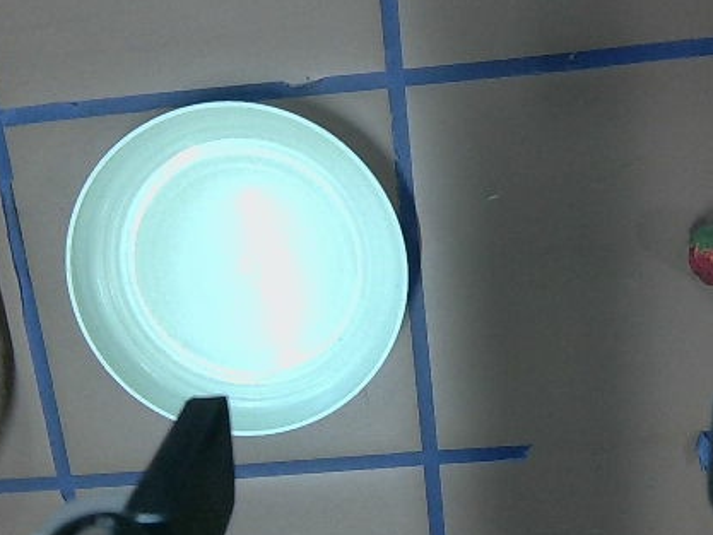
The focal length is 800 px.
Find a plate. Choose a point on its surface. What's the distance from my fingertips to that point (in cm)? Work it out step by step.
Where the fingertips would meet: pixel (469, 418), depth: about 15.9 cm
Plate: pixel (236, 252), depth: about 46.9 cm
Ahead = object depth - fingertip depth = 46.9 - 15.9 = 31.0 cm
Right of the fingertips: about -11.4 cm
Down from the fingertips: about -2.2 cm
Distance = sqrt(ahead^2 + right^2 + down^2) = sqrt(31.0^2 + (-11.4)^2 + (-2.2)^2) = 33.1 cm
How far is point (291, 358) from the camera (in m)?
0.482
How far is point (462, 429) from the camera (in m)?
0.496
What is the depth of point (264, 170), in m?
0.456
